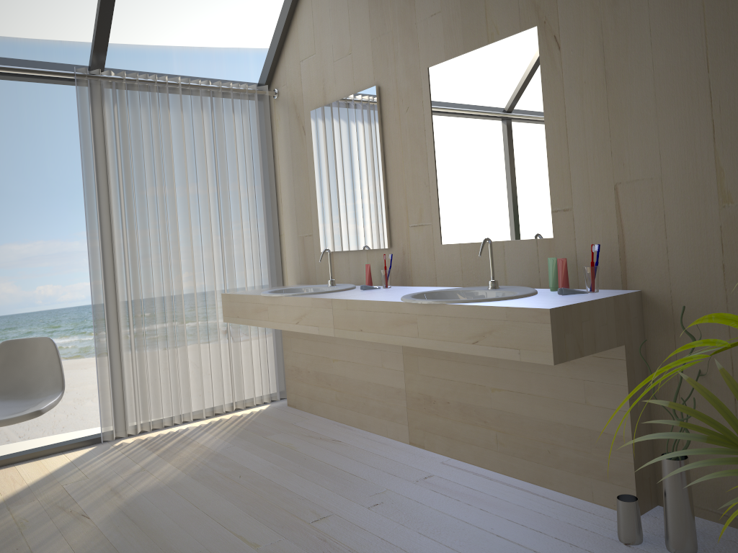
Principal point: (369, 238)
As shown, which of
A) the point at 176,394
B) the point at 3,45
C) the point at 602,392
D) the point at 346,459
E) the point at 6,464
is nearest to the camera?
the point at 602,392

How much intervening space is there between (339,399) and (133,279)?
1370mm

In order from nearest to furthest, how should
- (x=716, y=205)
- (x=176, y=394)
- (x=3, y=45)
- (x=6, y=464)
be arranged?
(x=716, y=205) → (x=6, y=464) → (x=176, y=394) → (x=3, y=45)

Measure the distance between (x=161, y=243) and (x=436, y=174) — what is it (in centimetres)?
174

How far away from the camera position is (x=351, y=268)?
12.2 ft

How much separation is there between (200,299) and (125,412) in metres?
0.76

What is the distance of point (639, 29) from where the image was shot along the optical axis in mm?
2242

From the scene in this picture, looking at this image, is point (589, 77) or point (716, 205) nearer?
point (716, 205)

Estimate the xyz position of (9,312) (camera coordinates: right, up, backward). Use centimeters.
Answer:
(-691, -142, -1227)

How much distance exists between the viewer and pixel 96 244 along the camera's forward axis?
139 inches

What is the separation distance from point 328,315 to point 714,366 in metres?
1.58

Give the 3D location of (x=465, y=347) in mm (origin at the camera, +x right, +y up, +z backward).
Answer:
(344, -388, -2263)

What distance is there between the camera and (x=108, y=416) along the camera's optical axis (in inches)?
139

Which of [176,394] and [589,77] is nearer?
[589,77]

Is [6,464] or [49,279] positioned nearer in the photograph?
[6,464]

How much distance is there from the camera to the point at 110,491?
9.31ft

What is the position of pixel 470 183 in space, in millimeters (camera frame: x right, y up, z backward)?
(468, 253, -2927)

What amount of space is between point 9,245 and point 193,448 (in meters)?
10.8

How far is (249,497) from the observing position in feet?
8.70

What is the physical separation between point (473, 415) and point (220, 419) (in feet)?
5.90

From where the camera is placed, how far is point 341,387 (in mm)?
3612

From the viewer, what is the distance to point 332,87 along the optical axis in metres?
3.75

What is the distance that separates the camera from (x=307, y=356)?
3892mm
